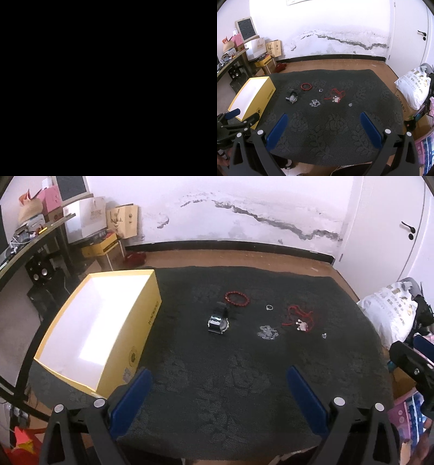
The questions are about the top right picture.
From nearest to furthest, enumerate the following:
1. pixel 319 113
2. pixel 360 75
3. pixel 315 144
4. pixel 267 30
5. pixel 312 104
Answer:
1. pixel 315 144
2. pixel 319 113
3. pixel 312 104
4. pixel 360 75
5. pixel 267 30

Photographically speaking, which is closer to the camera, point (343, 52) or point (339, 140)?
point (339, 140)

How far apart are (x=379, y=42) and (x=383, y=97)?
1577mm

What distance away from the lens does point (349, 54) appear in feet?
5.324

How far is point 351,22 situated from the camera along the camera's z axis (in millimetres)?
1190

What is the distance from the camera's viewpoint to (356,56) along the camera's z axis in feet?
5.355

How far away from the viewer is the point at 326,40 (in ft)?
4.821

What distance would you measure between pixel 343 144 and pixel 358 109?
178mm

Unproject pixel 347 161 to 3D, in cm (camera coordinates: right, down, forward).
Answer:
(7.8, 25.9, 21.9)

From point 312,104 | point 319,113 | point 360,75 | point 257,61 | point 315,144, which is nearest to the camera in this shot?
point 315,144

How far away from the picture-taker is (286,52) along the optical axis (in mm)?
1633

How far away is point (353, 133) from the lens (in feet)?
0.986

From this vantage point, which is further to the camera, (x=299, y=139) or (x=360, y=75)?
(x=360, y=75)

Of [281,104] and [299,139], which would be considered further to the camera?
[281,104]

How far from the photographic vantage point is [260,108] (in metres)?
0.363

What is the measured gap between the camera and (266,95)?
419mm

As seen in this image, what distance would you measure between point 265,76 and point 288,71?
89.1cm

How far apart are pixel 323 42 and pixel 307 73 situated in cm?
116.2

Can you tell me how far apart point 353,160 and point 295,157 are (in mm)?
211

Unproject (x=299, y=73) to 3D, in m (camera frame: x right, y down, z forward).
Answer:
(-0.188, -0.106, 0.625)

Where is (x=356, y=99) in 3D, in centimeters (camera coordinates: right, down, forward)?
(15.9, 5.9, 41.8)

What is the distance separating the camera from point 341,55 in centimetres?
165.2

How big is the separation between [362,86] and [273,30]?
6.148 feet
